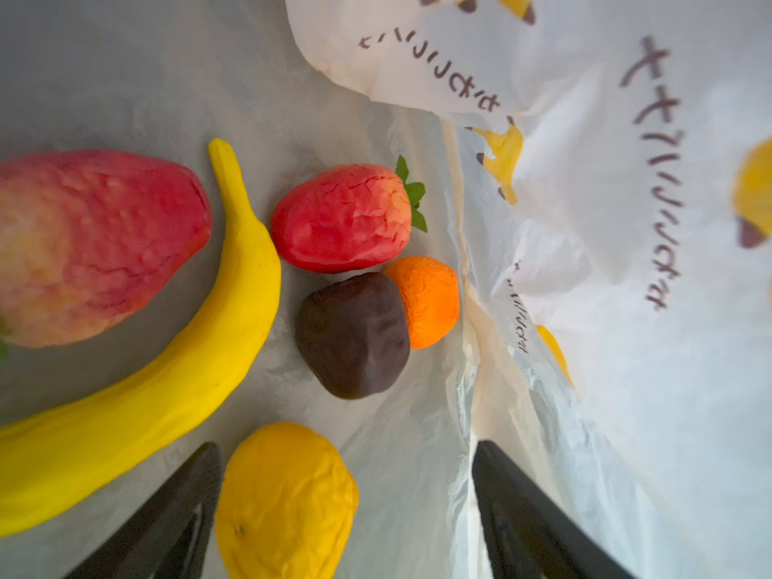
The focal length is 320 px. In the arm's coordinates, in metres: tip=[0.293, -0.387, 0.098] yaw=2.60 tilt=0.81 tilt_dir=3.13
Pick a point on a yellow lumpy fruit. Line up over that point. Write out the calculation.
Yellow lumpy fruit: pixel (284, 500)
Spot straight below the gripper: (234, 385)
Offset right in the picture ~ -0.001 m
Offset up in the picture ~ -0.030 m
Picture right, in the arm's axes = (cos(yaw), sin(yaw)) = (cos(2.60), sin(2.60)) = (-0.857, 0.516)
Picture up, in the arm's axes = (-sin(yaw), cos(yaw)) = (-0.516, -0.857)
Move = offset right * picture right + offset up * picture up = -0.001 * (-0.857, 0.516) + (-0.030) * (-0.516, -0.857) = (0.016, 0.025) m
New position = tip + move = (0.293, -0.387) + (0.016, 0.025) = (0.309, -0.362) m
Distance to move = sqrt(0.016**2 + 0.025**2) = 0.030 m
Lined up already (within 0.02 m)? 0.030 >= 0.02, so no
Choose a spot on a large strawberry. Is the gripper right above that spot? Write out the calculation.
Large strawberry: pixel (53, 244)
Spot straight below the gripper: (234, 385)
Offset right in the picture ~ -0.061 m
Offset up in the picture ~ 0.061 m
Picture right, in the arm's axes = (cos(yaw), sin(yaw)) = (cos(2.60), sin(2.60)) = (-0.857, 0.516)
Picture up, in the arm's axes = (-sin(yaw), cos(yaw)) = (-0.516, -0.857)
Move = offset right * picture right + offset up * picture up = -0.061 * (-0.857, 0.516) + 0.061 * (-0.516, -0.857) = (0.021, -0.084) m
New position = tip + move = (0.293, -0.387) + (0.021, -0.084) = (0.314, -0.471) m
Distance to move = sqrt(0.021**2 + (-0.084)**2) = 0.087 m
Lined up (within 0.02 m)? 0.087 >= 0.02, so no
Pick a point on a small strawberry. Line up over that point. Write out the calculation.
Small strawberry: pixel (345, 218)
Spot straight below the gripper: (234, 385)
Offset right in the picture ~ 0.039 m
Offset up in the picture ~ 0.073 m
Picture right, in the arm's axes = (cos(yaw), sin(yaw)) = (cos(2.60), sin(2.60)) = (-0.857, 0.516)
Picture up, in the arm's axes = (-sin(yaw), cos(yaw)) = (-0.516, -0.857)
Move = offset right * picture right + offset up * picture up = 0.039 * (-0.857, 0.516) + 0.073 * (-0.516, -0.857) = (-0.071, -0.042) m
New position = tip + move = (0.293, -0.387) + (-0.071, -0.042) = (0.222, -0.429) m
Distance to move = sqrt((-0.071)**2 + (-0.042)**2) = 0.082 m
Lined up already (within 0.02 m)? 0.082 >= 0.02, so no
